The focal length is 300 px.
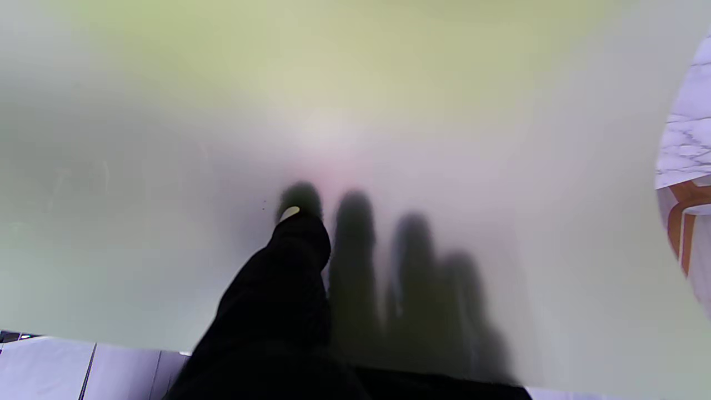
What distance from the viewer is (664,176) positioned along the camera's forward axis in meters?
0.308

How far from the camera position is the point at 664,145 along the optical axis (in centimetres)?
26.0

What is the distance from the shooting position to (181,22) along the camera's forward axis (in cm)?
10.8

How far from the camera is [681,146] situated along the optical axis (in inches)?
10.11

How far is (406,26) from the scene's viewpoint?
0.108m

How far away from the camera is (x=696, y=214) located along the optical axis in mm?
382
